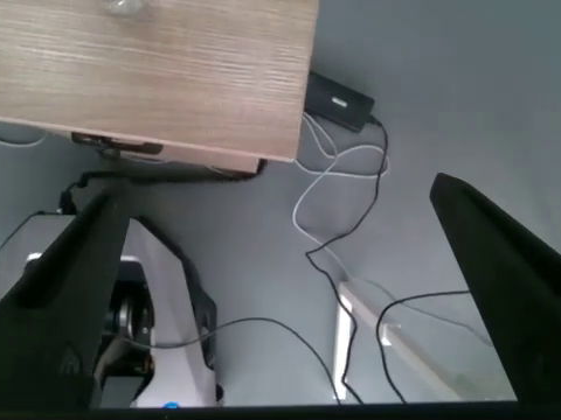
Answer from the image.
I need the actual distance from pixel (395, 58) to pixel (99, 180), not the on-screen one.
It's about 879 mm.

I need the actual distance from pixel (151, 212) to pixel (119, 67), not the on-screen one.
It's about 747 mm.

I need the actual distance from pixel (226, 321) to pixel (401, 159), not the on-screen one.
It's about 664 mm.

what is distance of pixel (151, 212) to the camera
I'd estimate 1026 mm.

